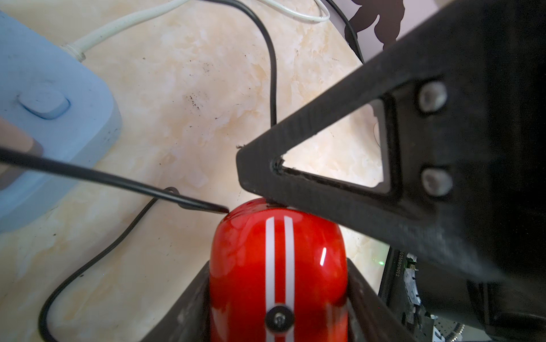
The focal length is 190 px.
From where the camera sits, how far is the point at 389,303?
22.0cm

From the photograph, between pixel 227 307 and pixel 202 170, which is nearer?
pixel 227 307

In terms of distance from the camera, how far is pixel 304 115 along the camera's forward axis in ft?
0.204

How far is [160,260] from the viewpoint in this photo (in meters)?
0.136

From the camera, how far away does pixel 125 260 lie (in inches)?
5.00

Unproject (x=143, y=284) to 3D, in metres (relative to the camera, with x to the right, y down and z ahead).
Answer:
(-0.085, 0.069, 0.129)

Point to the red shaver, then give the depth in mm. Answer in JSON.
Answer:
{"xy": [277, 260], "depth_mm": 65}

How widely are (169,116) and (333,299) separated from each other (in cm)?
16.6

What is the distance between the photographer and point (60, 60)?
0.110 meters

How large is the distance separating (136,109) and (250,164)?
133 millimetres

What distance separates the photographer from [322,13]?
1.036ft

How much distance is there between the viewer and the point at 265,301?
0.064 m

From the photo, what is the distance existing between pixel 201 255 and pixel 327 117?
0.450ft

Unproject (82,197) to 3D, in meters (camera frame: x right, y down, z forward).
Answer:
(-0.122, 0.016, 0.124)

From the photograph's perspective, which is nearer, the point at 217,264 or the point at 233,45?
the point at 217,264

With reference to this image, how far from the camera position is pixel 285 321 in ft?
0.207

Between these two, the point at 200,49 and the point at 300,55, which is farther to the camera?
the point at 300,55

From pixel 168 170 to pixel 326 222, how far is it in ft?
0.427
